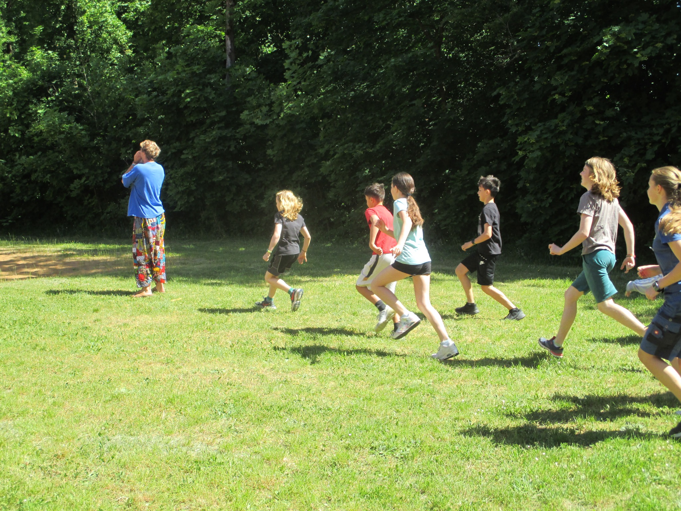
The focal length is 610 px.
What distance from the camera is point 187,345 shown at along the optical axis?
6629mm

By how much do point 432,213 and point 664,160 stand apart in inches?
245

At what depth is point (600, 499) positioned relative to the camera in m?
3.29

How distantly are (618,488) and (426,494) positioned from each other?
42.1 inches

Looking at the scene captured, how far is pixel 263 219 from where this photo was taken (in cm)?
2098

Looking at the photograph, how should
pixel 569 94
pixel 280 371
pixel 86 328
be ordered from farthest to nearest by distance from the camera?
pixel 569 94, pixel 86 328, pixel 280 371

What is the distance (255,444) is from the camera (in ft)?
13.4

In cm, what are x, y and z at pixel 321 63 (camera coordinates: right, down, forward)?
(-56, -574, 1828)

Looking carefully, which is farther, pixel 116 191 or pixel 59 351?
pixel 116 191

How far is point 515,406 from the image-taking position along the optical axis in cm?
473

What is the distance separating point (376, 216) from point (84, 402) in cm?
341

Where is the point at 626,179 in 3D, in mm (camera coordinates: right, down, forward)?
(5551, -1476, 11891)

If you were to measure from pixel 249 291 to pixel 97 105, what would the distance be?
16172 mm

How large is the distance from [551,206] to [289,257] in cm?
790

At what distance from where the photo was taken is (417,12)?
51.7 feet

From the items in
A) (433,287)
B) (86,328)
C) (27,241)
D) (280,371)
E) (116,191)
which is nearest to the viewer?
(280,371)

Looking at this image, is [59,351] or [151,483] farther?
[59,351]

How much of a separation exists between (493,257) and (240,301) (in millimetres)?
3765

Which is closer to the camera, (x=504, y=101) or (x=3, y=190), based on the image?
(x=504, y=101)

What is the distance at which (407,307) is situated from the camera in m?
8.66

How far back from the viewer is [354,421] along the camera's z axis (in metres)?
4.45

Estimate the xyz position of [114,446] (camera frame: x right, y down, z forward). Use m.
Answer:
(-1.48, 1.26, 4.02)

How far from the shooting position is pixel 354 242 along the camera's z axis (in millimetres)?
18656
